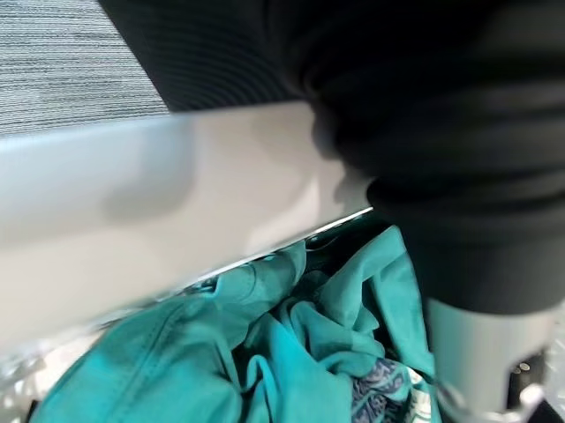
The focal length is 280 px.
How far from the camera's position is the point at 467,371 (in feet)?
0.23

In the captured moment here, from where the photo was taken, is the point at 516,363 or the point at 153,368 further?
the point at 153,368

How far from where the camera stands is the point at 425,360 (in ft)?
0.50

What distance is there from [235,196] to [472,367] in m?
0.07

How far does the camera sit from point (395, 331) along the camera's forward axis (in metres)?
0.15

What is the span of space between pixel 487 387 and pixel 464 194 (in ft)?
0.17

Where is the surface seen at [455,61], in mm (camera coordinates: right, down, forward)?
(25, -25, 42)

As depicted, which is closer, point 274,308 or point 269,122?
point 269,122

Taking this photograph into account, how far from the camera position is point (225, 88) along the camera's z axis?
74 mm

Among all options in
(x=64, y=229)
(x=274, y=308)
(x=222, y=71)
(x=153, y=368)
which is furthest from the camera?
(x=274, y=308)

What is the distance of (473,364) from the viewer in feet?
0.22

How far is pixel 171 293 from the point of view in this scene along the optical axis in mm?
63

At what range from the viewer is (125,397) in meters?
0.10

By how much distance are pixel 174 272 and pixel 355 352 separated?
0.325 ft

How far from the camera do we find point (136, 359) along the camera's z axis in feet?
0.35

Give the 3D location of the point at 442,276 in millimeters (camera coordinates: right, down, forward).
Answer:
(34, 11, 62)

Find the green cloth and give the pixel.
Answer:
(290, 353)

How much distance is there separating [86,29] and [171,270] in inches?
27.69
